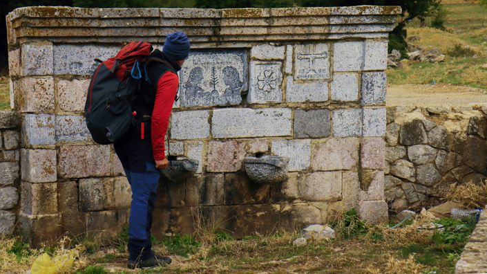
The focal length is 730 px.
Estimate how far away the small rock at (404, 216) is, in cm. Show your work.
Opposite edges: (396, 217), (416, 214)
Real size ≈ 20.1 cm
Size in the image = √((416 - 396)² + (217 - 214)²) = 20 px
Distance = focal length × real size / size in the image = 730 × 20.1 / 20 = 733.7 cm
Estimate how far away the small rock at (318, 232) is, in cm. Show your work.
Opposite edges: (301, 232), (335, 232)
Real size ≈ 29.9 cm
Size in the image = 335 - 301 = 34 px
Distance = focal length × real size / size in the image = 730 × 29.9 / 34 = 642.0 cm
